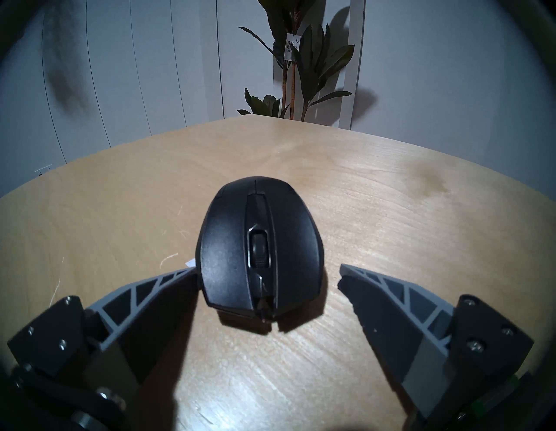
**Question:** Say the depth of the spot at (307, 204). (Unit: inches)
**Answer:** It's roughly 7.2 in from the lens.

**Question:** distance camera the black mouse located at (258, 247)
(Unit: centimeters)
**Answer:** Roughly 9.9 cm from the viewpoint.

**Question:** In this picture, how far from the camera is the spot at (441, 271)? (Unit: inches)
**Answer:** The camera is 4.6 in from the spot at (441, 271).

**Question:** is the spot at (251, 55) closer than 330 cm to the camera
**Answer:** yep

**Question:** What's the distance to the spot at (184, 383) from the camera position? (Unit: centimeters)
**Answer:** It's about 7.4 cm away.

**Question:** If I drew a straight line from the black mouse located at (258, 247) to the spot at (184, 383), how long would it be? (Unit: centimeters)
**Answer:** My estimate is 6.5 cm.

